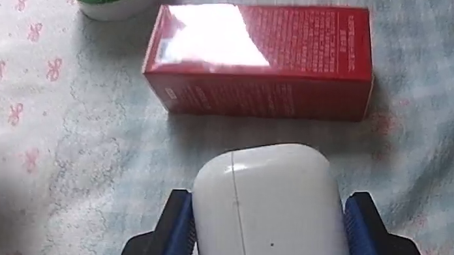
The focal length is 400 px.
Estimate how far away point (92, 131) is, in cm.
20.4
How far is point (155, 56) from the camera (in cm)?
17.9
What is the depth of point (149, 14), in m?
0.238
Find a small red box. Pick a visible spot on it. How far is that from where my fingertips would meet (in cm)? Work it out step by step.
Where the fingertips would meet: at (270, 212), depth ≈ 12.9 cm
Small red box: at (214, 57), depth ≈ 17.5 cm
Forward = object depth - fingertip depth = 17.5 - 12.9 = 4.6 cm
Right of the fingertips ≈ -2.5 cm
Down from the fingertips ≈ -5.6 cm
Distance = √(forward² + right² + down²) = √(4.6² + (-2.5)² + (-5.6)²) = 7.7 cm
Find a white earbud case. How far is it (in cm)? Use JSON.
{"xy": [268, 210], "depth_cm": 10.4}
